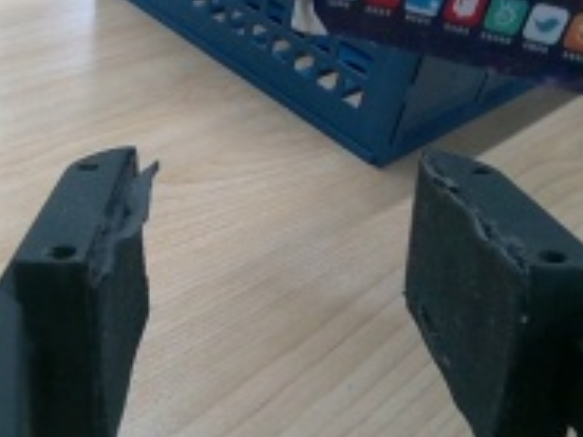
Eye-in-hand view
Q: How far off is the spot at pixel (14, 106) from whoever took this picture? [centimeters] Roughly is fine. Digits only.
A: 34
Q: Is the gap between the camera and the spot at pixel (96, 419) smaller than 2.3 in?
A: No.
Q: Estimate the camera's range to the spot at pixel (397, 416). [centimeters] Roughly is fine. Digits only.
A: 25
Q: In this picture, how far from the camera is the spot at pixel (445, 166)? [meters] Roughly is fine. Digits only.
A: 0.11
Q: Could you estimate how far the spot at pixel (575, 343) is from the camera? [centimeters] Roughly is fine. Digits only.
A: 8
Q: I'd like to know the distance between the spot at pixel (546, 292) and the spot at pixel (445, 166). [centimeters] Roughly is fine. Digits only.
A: 3
